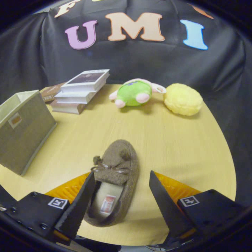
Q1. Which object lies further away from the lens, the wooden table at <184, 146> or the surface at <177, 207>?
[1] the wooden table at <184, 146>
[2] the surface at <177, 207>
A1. 1

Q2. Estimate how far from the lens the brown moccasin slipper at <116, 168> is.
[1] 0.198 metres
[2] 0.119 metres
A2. 1

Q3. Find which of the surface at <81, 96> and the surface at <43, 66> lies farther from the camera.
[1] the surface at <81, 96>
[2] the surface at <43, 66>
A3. 2

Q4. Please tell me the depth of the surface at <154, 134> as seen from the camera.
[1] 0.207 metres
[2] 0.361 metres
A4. 2

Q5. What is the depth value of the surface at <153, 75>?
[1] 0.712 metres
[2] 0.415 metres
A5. 1

